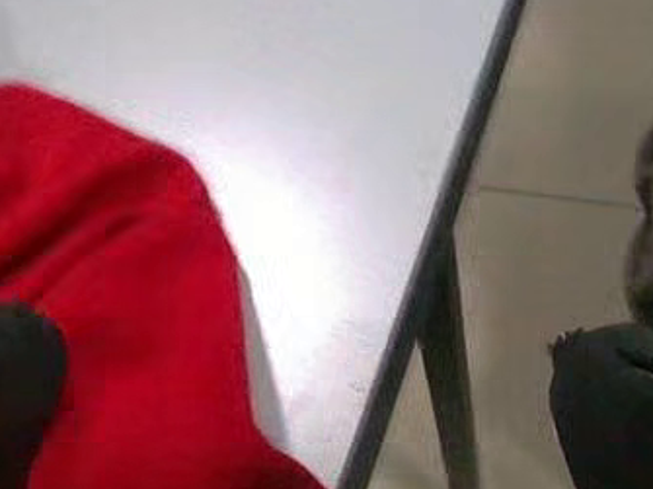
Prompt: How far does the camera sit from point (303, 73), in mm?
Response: roughly 215 mm

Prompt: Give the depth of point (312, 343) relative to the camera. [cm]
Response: roughly 16.2 cm

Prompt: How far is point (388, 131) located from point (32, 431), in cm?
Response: roughly 13.0 cm

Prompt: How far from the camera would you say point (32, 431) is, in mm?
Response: roughly 87 mm

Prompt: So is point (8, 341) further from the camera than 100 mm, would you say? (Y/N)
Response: N

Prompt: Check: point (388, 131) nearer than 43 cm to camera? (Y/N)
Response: Y

